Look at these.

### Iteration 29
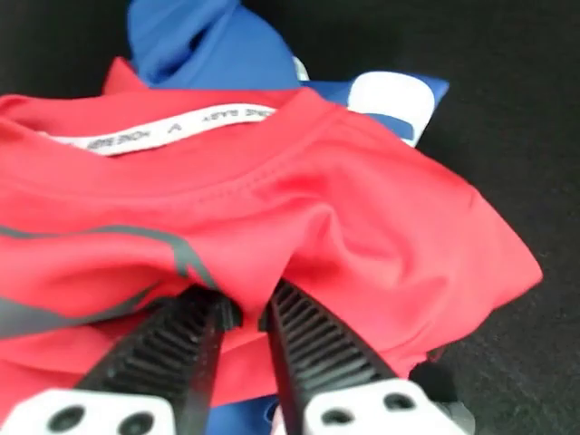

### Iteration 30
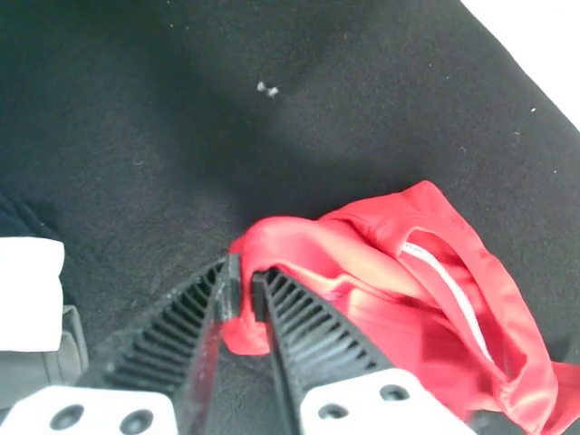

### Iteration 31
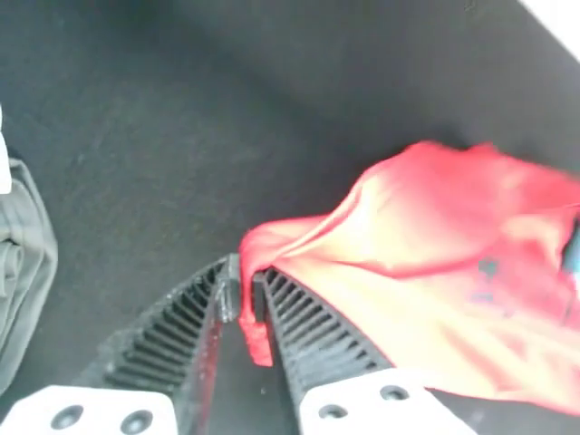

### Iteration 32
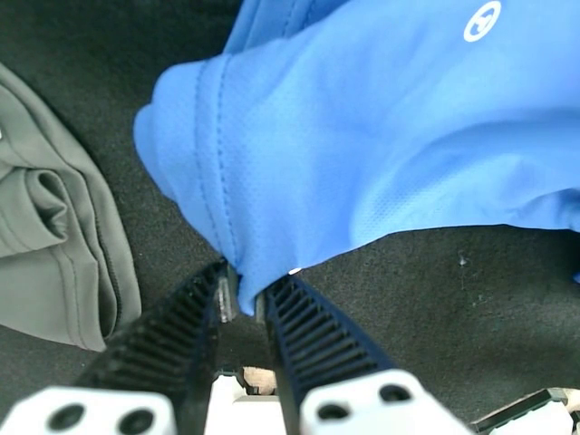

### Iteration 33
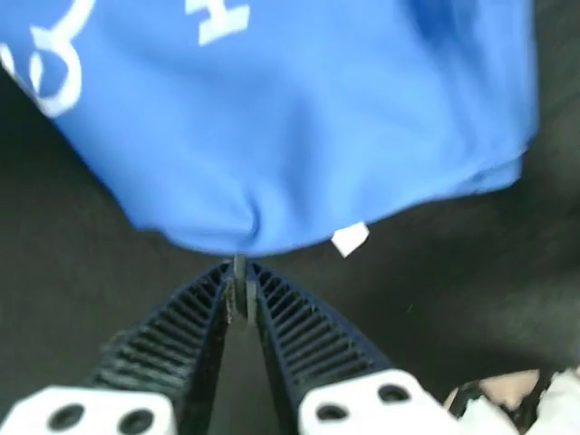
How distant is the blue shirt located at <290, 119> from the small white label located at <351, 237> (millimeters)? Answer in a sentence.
As the crow flies, the small white label located at <351, 237> to the blue shirt located at <290, 119> is 61 millimetres.
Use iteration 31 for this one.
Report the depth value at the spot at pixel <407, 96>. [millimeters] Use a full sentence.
The camera's distance to the spot at pixel <407, 96> comes out to 309 millimetres.
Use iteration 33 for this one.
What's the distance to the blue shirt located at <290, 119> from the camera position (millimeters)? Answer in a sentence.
The blue shirt located at <290, 119> sits 172 millimetres from the camera.
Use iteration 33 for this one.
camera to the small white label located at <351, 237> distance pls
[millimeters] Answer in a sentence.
By my estimate, the small white label located at <351, 237> is 190 millimetres from the camera.
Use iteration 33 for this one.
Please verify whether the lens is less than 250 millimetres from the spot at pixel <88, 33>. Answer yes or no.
yes
